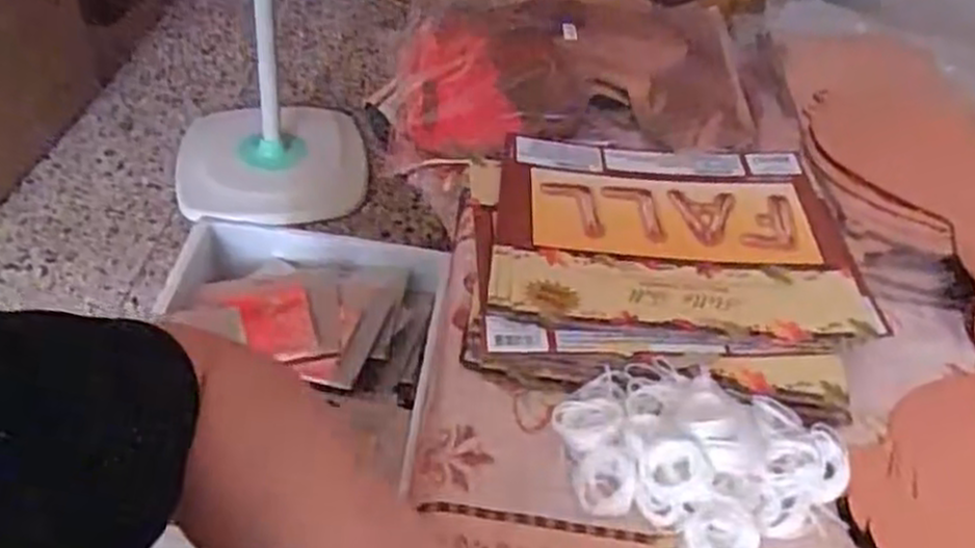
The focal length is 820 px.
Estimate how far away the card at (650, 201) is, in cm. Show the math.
Opposite edges: (496, 205), (836, 227)
Physical size: about 21.8 cm
Size in pixels = sqrt((836 - 496)^2 + (227 - 205)^2) = 341 px
Depth = focal length * physical size / size in pixels = 820 * 21.8 / 341 = 52.4 cm
